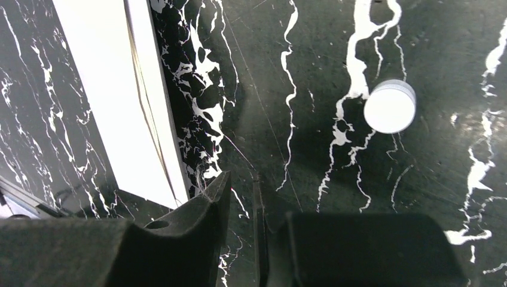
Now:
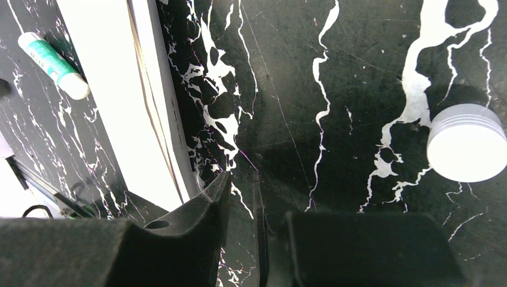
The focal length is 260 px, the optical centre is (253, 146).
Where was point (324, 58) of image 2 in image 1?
[289, 51]
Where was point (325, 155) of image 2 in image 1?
[295, 132]
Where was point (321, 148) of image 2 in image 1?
[292, 126]
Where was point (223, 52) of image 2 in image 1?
[209, 51]
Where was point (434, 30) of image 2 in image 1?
[364, 26]
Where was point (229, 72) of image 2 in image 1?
[215, 67]
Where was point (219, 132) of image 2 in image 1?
[206, 121]
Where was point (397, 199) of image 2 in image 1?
[352, 162]
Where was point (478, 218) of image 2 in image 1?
[410, 170]
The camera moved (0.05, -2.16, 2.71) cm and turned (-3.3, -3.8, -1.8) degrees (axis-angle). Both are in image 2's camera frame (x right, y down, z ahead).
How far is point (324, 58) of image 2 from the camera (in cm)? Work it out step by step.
Match in image 1: (289, 51)
Lens distortion: small
Corrected for the turn = (289, 51) rotated by (3.3, 3.8, 1.8) degrees = (311, 34)
Disparity in y = 34 − 58 = -24 px
Pixels from centre = 34 − 146 = -112 px
Depth = (focal length × move down − pixels from centre × move ahead) / disparity = (260 × (-2.16) − (-112) × 2.71) / (-24) = (-561.6 − (-303.52)) / (-24) = -258.08 / (-24) = 10.8 cm
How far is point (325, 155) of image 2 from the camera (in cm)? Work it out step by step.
Match in image 1: (295, 132)
Lens distortion: small
Corrected for the turn = (295, 132) rotated by (3.3, 3.8, 1.8) degrees = (314, 118)
Disparity in y = 118 − 155 = -37 px
Pixels from centre = 118 − 146 = -28 px
Depth = (focal length × move down − pixels from centre × move ahead) / disparity = (260 × (-2.16) − (-28) × 2.71) / (-37) = (-561.6 − (-75.88)) / (-37) = -485.72 / (-37) = 13.1 cm
